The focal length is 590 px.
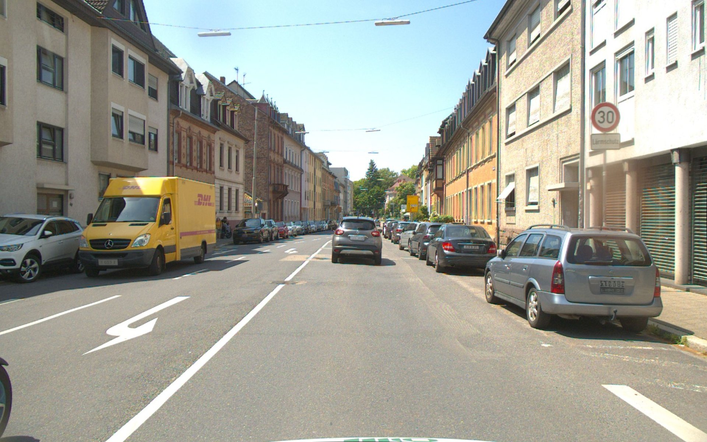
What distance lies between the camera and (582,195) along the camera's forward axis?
57.8 ft

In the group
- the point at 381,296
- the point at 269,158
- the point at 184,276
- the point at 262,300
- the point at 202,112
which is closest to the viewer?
the point at 262,300

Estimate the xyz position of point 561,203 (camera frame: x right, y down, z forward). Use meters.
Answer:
(6.76, -0.46, 19.89)

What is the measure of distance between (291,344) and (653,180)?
11.0 meters

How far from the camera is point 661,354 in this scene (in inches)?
277

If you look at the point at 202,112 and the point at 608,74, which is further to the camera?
the point at 202,112

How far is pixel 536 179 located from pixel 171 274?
46.8ft

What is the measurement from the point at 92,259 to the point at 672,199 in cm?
1414

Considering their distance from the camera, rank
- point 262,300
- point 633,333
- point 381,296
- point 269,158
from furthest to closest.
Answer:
point 269,158 → point 381,296 → point 262,300 → point 633,333

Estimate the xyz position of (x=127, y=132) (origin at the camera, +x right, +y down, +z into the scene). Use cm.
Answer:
(-1111, -390, 2851)

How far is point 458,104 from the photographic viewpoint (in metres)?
45.7

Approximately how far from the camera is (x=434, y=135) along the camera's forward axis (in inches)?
2902

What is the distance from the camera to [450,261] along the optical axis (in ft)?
56.2

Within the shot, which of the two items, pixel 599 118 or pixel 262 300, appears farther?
pixel 599 118

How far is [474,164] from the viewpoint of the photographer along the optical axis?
36.9m

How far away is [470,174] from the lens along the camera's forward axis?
38.8 m

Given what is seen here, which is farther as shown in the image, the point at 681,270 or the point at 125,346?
the point at 681,270

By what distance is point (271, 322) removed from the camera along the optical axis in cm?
877

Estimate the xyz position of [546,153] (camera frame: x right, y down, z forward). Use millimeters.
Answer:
(6769, -2206, 21474)

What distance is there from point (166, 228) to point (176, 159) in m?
21.6

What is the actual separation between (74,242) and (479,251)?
457 inches

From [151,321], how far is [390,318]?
360cm

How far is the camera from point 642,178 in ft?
48.7
